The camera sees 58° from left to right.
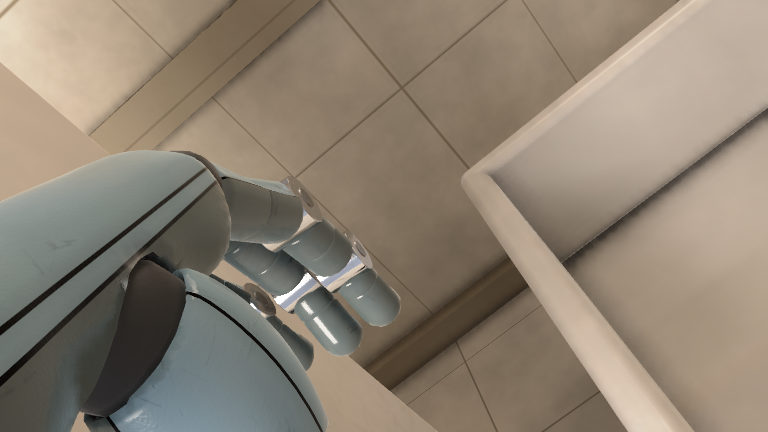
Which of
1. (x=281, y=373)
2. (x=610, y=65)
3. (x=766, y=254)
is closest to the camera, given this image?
(x=281, y=373)

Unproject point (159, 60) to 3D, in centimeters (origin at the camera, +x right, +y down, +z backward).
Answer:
(-43.1, -29.8, -133.2)

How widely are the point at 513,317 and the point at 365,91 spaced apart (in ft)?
2.160

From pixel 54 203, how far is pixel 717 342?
1047mm

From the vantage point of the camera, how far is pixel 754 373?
3.035 ft

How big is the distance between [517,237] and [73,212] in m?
0.918

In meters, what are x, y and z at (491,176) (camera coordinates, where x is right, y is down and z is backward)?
(0.181, -0.066, -1.166)

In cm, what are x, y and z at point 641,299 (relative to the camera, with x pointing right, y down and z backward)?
(41.7, 13.5, -112.4)

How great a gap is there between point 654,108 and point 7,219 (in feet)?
3.933

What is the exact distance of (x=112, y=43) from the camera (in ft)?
4.270

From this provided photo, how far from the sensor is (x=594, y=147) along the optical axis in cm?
117.8

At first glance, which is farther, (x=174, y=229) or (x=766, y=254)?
(x=766, y=254)

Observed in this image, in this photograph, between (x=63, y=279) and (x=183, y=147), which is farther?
(x=183, y=147)

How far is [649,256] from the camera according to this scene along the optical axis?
117.2 cm

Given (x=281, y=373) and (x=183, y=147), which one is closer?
(x=281, y=373)

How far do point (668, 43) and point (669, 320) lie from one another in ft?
1.444

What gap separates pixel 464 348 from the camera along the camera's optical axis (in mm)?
1715

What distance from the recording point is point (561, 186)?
120.1cm

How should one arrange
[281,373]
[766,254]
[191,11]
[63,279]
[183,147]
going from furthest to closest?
[183,147]
[191,11]
[766,254]
[281,373]
[63,279]

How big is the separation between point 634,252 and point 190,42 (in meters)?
0.902

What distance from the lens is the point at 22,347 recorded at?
7.3cm

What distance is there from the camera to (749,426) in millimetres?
884

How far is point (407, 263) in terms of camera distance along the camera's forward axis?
5.452 feet
